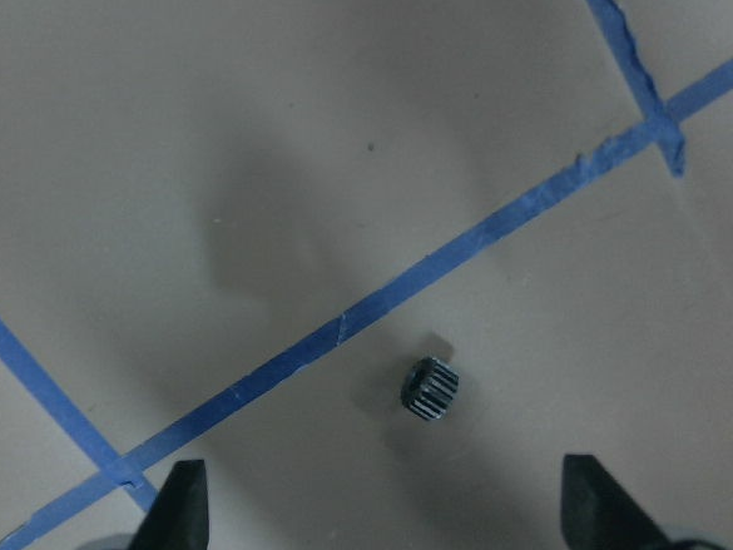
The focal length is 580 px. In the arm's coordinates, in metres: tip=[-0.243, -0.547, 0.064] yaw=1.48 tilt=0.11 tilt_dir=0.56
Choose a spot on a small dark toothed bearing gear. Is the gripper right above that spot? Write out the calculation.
Small dark toothed bearing gear: pixel (430, 383)
Going straight down, the gripper lands at: (357, 375)
Offset right in the image ≈ 0.027 m
Offset up in the image ≈ -0.001 m
Image right, in the arm's axes = (cos(yaw), sin(yaw)) = (cos(1.48), sin(1.48)) = (0.091, 0.996)
Image up, in the arm's axes = (-sin(yaw), cos(yaw)) = (-0.996, 0.091)
Move = offset right · image right + offset up · image up = 0.027 · (0.091, 0.996) + (-0.001) · (-0.996, 0.091) = (0.003, 0.027) m
Target = tip + move = (-0.243, -0.547) + (0.003, 0.027) = (-0.240, -0.520) m
Length of the move = √(0.003² + 0.027²) = 0.027 m
Lined up (within 0.02 m)? 0.027 ≥ 0.02, so no
